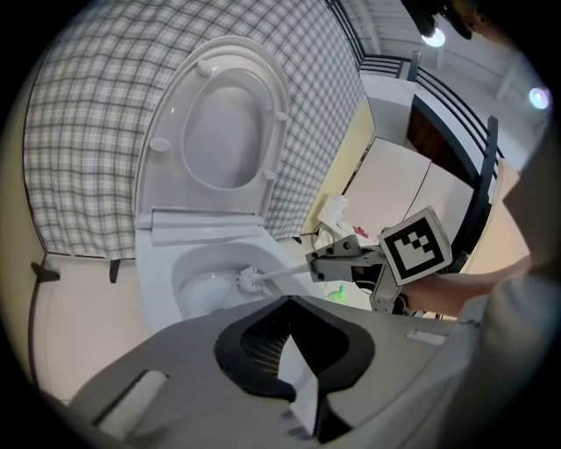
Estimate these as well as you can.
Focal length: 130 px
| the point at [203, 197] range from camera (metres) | 0.29 |
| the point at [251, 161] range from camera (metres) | 0.39 |
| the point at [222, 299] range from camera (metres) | 0.36 |
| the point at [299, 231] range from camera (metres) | 1.46 |
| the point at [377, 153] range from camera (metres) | 1.49 |
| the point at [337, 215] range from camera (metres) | 1.31 |
